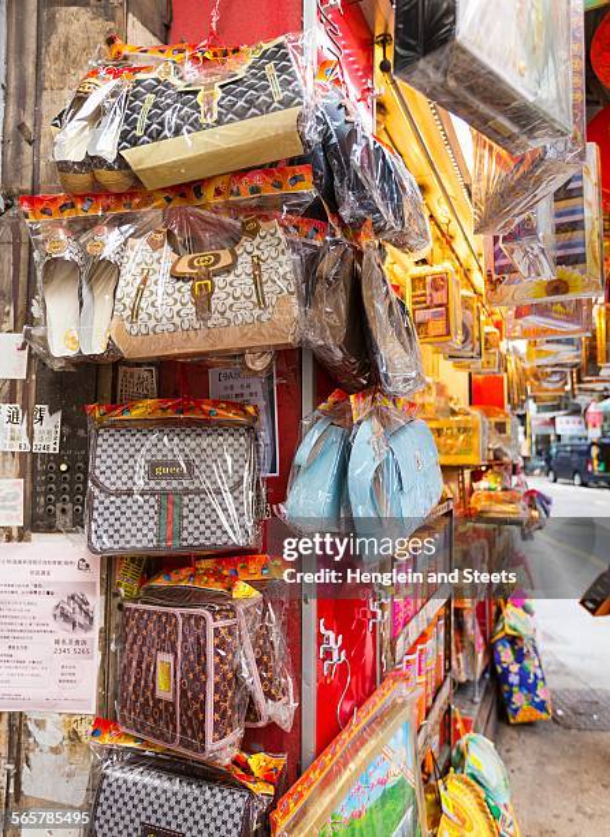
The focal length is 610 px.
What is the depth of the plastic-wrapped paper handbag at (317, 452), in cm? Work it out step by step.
Edge pixels: (337, 390), (328, 531)
Physical span ~ 31.7 cm
Span in pixels = sqrt((337 - 328)**2 + (531 - 390)**2) = 141 px
Distance = focal length * physical span / span in pixels = 610 * 31.7 / 141 = 137.1 cm
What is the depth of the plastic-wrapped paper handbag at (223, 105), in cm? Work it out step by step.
Edge pixels: (120, 134), (304, 96)
Physical span ~ 36.2 cm
Span in pixels = sqrt((304 - 120)**2 + (134 - 96)**2) = 188 px
Distance = focal length * physical span / span in pixels = 610 * 36.2 / 188 = 117.5 cm
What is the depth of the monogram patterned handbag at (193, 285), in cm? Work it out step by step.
Edge pixels: (115, 294), (297, 295)
Physical span ~ 35.6 cm
Span in pixels = sqrt((297 - 115)**2 + (295 - 294)**2) = 182 px
Distance = focal length * physical span / span in pixels = 610 * 35.6 / 182 = 119.3 cm
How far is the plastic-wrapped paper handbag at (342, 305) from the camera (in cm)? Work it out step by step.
Edge pixels: (327, 239), (349, 392)
Physical span ~ 33.8 cm
Span in pixels = sqrt((349 - 327)**2 + (392 - 239)**2) = 155 px
Distance = focal length * physical span / span in pixels = 610 * 33.8 / 155 = 133.0 cm
